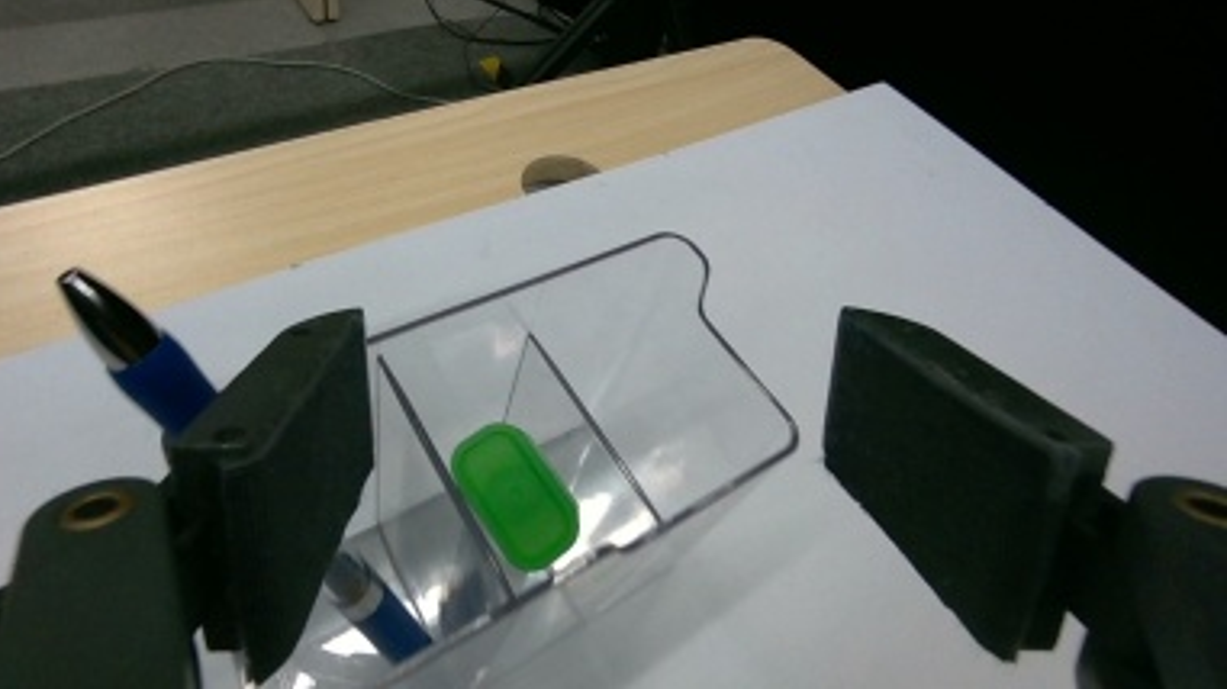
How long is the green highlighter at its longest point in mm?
approximately 25 millimetres
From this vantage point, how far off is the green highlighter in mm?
approximately 116 millimetres
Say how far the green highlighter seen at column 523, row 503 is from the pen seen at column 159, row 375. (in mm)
approximately 63 millimetres
